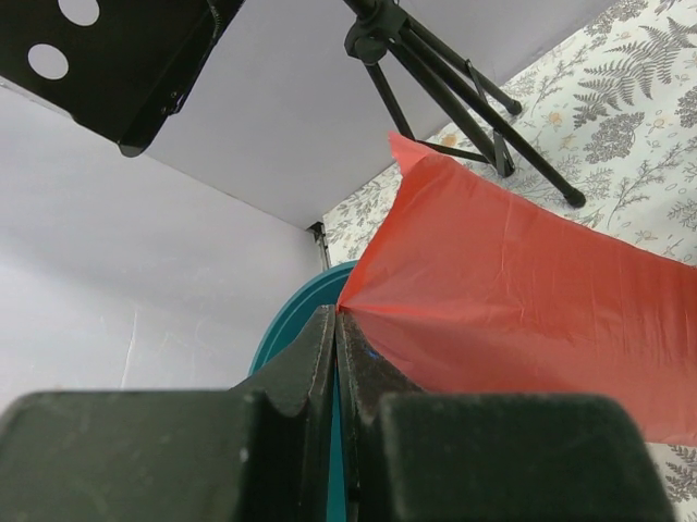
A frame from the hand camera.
Query: camera distance: the teal trash bin located at x=285, y=327 less than point x=499, y=51? Answer yes or no.
Result: Yes
Query: How distant is point x=87, y=42 from the teal trash bin located at x=285, y=327 in centimetres?
Result: About 26.1 cm
Query: camera to point x=620, y=126 distance pls
In centimetres, please.
Result: About 50.7 cm
Query: camera-to-point x=405, y=28 minus camera-to-point x=87, y=42 in centimetres?
Result: About 8.9 cm
